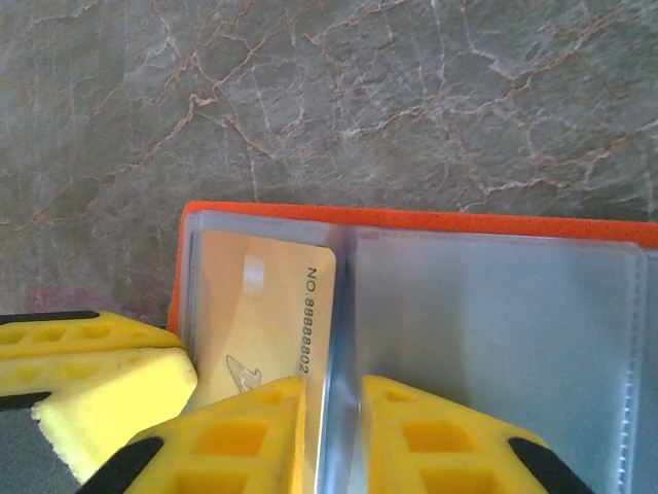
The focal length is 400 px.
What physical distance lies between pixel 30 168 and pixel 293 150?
17.4cm

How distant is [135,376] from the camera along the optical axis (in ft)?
0.35

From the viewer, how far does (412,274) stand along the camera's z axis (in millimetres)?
93

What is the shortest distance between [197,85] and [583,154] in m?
0.12

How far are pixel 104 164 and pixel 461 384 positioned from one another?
0.546 ft

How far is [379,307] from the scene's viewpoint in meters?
0.10

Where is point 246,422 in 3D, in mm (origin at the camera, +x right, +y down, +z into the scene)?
(-15, 31, 70)

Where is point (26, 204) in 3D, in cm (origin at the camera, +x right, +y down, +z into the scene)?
(-16.4, -2.1, 21.3)

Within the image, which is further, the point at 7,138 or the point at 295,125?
the point at 7,138

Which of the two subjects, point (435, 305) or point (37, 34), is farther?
point (37, 34)

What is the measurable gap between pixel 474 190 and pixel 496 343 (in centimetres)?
3.4

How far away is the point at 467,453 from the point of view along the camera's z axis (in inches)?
2.39

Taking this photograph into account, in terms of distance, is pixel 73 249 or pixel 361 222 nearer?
pixel 361 222

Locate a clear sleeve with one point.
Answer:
(494, 340)

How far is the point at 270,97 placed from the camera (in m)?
0.12

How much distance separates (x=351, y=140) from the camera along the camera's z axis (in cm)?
10.9

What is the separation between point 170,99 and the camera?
0.489ft

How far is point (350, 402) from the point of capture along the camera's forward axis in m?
0.10
